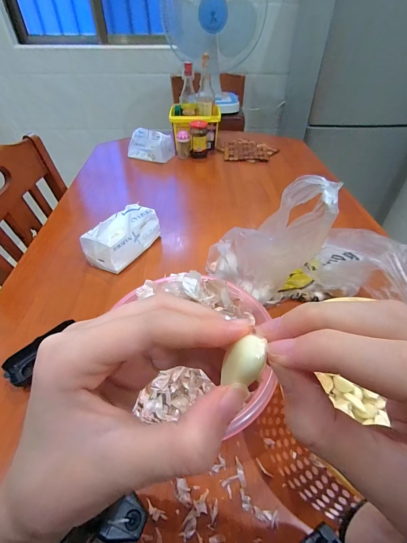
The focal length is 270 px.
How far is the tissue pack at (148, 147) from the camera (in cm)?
98.4
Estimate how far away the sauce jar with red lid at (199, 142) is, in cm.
99.5
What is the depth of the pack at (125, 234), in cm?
59.1
